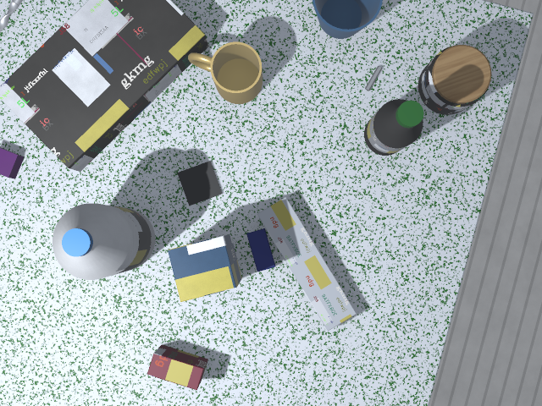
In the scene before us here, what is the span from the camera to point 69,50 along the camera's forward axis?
1.193m

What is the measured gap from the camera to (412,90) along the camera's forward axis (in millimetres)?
1270

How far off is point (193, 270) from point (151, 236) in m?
0.181

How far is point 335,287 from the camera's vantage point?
48.10 inches

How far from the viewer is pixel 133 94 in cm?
119.2

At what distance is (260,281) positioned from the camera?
1262 millimetres

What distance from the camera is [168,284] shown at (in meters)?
1.262

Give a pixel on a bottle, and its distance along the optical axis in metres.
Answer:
[102, 240], 0.989 metres

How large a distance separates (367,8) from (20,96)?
1.579 ft

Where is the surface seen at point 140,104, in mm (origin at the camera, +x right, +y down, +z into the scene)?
(-177, -134, 1223)

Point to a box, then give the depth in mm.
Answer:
[178, 366], 1172 mm

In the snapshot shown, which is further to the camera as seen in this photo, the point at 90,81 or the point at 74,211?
the point at 90,81

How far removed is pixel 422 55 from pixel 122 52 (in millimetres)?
417

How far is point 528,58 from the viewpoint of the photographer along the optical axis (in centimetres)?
220.3

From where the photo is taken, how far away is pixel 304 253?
4.012 feet

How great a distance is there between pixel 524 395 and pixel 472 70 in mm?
1252

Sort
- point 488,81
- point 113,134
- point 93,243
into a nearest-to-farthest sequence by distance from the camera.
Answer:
point 93,243
point 488,81
point 113,134

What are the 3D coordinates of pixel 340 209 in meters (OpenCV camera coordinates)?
(0.097, 0.009, 1.265)

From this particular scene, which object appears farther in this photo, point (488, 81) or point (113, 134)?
point (113, 134)
